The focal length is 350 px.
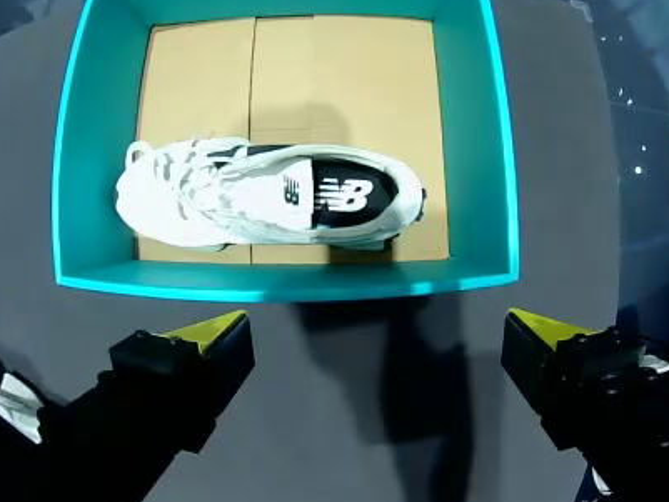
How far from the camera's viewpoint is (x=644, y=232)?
3.352 feet

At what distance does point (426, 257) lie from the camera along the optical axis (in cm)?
37.1

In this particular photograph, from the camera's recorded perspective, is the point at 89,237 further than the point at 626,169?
No

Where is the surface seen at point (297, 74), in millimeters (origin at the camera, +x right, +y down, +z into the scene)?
(-44, -190, 350)

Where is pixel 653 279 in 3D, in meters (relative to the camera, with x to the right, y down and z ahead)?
(1.336, 0.197, 1.060)

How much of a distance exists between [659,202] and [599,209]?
3.825 ft

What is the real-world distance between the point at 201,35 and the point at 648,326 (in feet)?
5.919

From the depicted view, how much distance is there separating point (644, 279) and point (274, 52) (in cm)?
157.7

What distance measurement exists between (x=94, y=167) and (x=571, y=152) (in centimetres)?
55.2

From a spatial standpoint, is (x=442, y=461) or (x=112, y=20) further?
(x=442, y=461)

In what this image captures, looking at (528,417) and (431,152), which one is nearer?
(431,152)

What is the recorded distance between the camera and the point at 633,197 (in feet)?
3.247

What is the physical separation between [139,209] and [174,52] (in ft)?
0.654

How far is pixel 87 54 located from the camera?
234 millimetres

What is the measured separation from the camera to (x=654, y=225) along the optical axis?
1.018m

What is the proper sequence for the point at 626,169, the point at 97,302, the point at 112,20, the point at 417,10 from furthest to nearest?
the point at 626,169 → the point at 97,302 → the point at 417,10 → the point at 112,20

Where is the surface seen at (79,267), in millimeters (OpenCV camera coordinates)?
(-229, 26, 258)

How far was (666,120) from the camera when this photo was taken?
929 mm

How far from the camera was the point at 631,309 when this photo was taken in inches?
42.37

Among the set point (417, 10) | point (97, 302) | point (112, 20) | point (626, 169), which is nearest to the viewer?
point (112, 20)

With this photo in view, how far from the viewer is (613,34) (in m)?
0.807

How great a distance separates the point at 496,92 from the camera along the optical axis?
0.752 ft

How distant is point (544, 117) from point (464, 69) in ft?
0.562
